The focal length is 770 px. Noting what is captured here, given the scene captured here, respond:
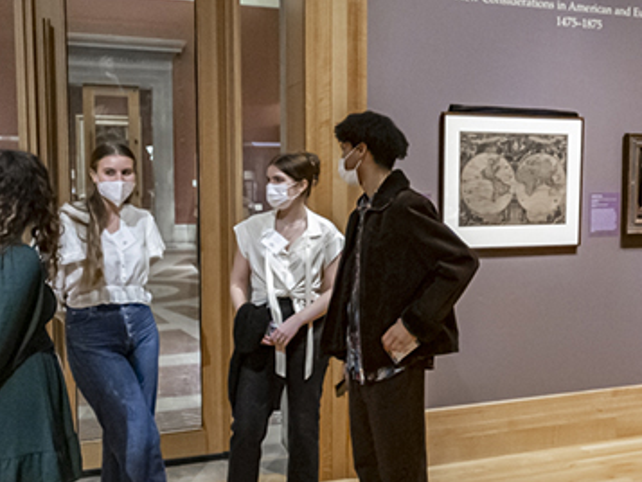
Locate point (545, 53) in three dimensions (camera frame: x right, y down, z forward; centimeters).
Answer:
(142, -119, 466)

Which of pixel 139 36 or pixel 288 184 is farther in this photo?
pixel 139 36

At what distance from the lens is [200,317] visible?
4.88 m

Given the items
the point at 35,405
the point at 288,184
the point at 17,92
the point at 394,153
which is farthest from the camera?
the point at 17,92

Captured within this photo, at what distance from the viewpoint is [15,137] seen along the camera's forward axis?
4369mm

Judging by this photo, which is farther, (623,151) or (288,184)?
(623,151)

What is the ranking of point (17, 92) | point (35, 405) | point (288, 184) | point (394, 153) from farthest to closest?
point (17, 92), point (288, 184), point (394, 153), point (35, 405)

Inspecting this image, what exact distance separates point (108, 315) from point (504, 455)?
2.58 m

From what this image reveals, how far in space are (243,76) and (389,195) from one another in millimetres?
2062

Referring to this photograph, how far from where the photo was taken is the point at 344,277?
3.18m

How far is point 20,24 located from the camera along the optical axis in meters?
4.33

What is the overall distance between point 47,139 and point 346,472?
251 centimetres

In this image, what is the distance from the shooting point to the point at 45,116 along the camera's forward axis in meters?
4.48

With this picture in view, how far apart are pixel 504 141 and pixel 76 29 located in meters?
2.86

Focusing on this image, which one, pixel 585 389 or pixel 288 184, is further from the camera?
pixel 585 389

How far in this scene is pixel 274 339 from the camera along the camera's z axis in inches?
141

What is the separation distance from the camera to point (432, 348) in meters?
2.96

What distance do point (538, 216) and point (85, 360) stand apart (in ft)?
8.87

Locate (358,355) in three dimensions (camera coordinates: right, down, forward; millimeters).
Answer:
(161, 454, 3080)

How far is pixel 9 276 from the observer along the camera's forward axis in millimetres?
2453

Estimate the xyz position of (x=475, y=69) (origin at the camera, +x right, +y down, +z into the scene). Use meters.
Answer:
(0.94, -1.04, 4.54)

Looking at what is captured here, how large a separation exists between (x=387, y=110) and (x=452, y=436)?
6.60ft

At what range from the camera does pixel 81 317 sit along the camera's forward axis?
362 cm
